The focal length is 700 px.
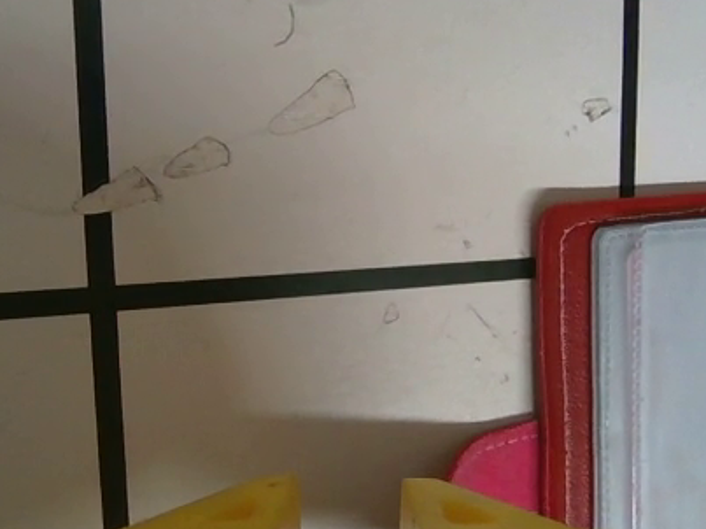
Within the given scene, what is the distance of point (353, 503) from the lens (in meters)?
0.123

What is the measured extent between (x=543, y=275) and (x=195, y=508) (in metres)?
0.078

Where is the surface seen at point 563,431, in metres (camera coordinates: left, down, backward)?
(-0.040, 0.032, -0.133)

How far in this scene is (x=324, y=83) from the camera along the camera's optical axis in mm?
113

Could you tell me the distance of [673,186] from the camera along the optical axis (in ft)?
0.467

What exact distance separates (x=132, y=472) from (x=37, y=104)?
5.8 centimetres

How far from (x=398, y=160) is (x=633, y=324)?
0.056 meters

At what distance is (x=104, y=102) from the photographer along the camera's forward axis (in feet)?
0.332

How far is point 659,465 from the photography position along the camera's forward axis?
139 millimetres

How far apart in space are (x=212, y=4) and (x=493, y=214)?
61mm

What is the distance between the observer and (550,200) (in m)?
0.132

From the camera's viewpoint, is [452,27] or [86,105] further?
[452,27]

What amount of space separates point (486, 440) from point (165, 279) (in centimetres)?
6.6

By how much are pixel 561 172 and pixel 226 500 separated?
8.7cm

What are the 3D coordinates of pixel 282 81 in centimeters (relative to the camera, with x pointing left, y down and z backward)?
(1.1, -2.9, -11.1)

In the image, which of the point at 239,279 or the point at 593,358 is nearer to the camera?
the point at 239,279

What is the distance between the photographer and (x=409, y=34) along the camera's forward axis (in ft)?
0.386

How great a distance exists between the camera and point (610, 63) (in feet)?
0.438

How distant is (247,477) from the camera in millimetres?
116

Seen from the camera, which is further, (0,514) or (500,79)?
(500,79)

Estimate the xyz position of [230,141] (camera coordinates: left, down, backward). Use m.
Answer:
(0.019, -0.019, -0.109)
